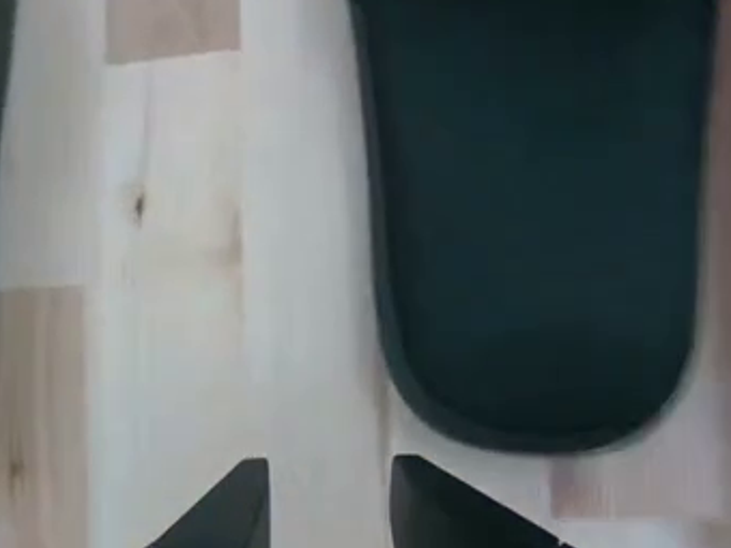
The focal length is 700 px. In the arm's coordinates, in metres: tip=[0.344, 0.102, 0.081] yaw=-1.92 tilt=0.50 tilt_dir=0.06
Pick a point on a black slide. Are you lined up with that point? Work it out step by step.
Black slide: at (538, 67)
Where the gripper would land: (375, 454)
Offset right in the image ≈ 0.045 m
Offset up in the image ≈ 0.099 m
Image right, in the arm's axes = (cos(yaw), sin(yaw)) = (cos(-1.92), sin(-1.92)) = (-0.342, -0.940)
Image up, in the arm's axes = (-sin(yaw), cos(yaw)) = (0.940, -0.342)
Move = offset right × image right + offset up × image up = 0.045 × (-0.342, -0.940) + 0.099 × (0.940, -0.342) = (0.078, -0.076) m
Goal = tip + move = (0.344, 0.102) + (0.078, -0.076) = (0.422, 0.026) m
Length of the move = √(0.078² + (-0.076)²) = 0.109 m
Lined up (within 0.02 m)? 0.109 ≥ 0.02, so no
